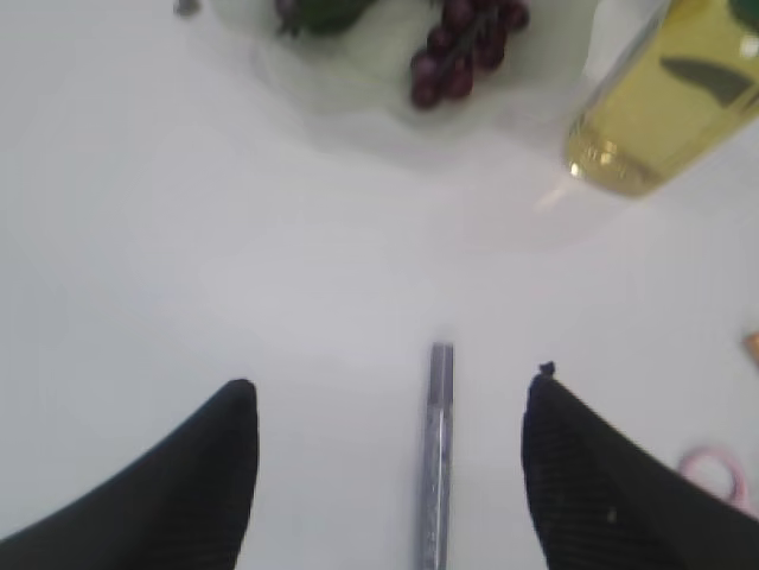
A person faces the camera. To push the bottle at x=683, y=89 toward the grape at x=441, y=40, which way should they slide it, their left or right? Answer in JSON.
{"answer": "right"}
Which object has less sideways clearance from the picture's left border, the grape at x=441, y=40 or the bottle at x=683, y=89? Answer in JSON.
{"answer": "the grape"}
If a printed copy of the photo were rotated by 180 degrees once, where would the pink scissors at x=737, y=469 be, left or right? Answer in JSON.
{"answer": "left"}
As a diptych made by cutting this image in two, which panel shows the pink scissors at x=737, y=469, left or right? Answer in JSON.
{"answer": "right"}
